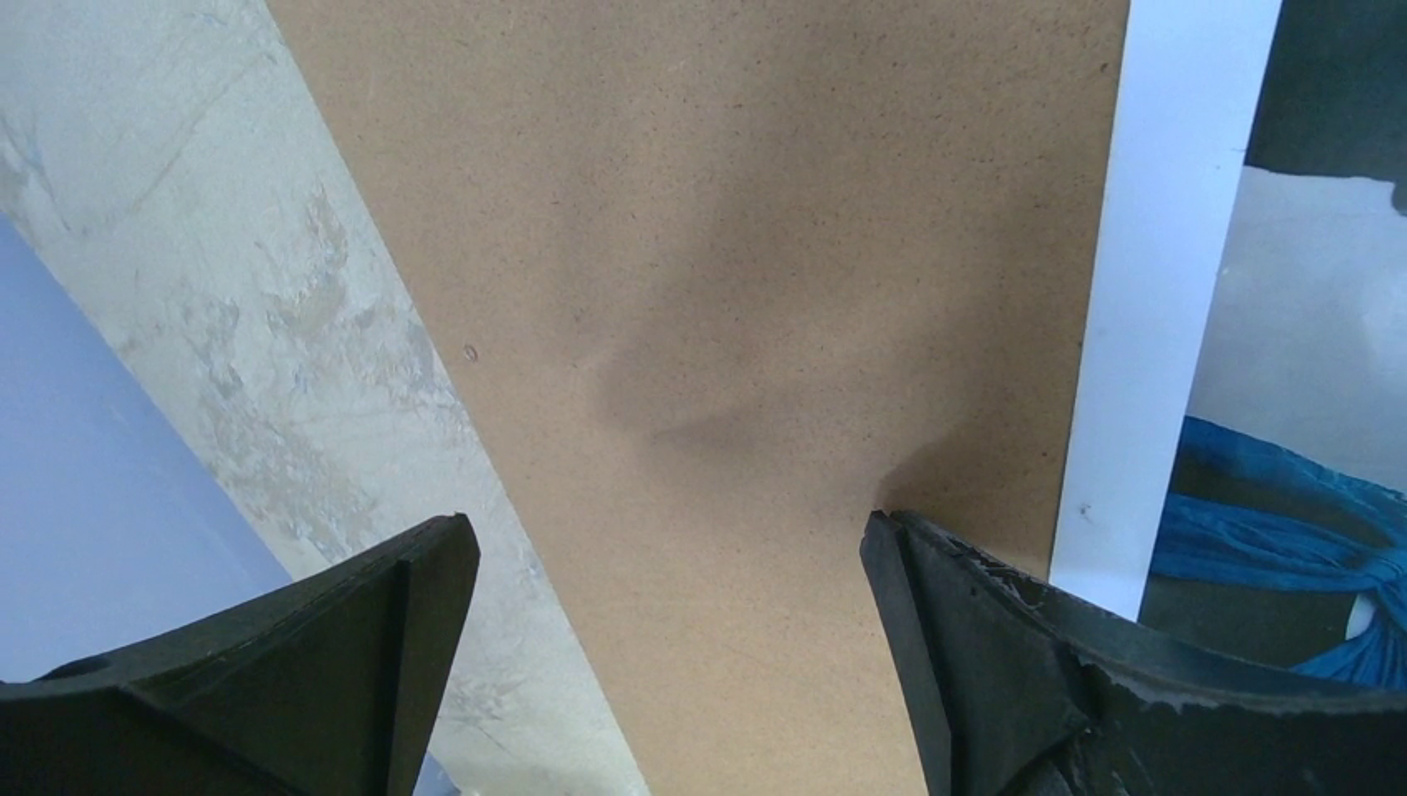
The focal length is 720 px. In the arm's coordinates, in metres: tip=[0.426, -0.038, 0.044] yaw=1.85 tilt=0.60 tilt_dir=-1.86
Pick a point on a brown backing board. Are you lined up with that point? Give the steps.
Brown backing board: at (735, 208)
Where the gripper would land if lowered vertically: (730, 470)
Gap right in the picture: about 0.002 m
Gap up in the picture: about 0.061 m
Picture right, in the arm's axes = (cos(yaw), sin(yaw)) = (cos(1.85), sin(1.85)) = (-0.276, 0.961)
Picture up, in the arm's axes = (-sin(yaw), cos(yaw)) = (-0.961, -0.276)
Move = gap right * picture right + gap up * picture up = 0.002 * (-0.276, 0.961) + 0.061 * (-0.961, -0.276) = (-0.059, -0.015) m
Target = tip + move = (0.426, -0.038) + (-0.059, -0.015) = (0.367, -0.053) m
Length of the move = sqrt((-0.059)^2 + (-0.015)^2) = 0.061 m
Lined up (within 0.02 m)? 0.061 >= 0.02, so no
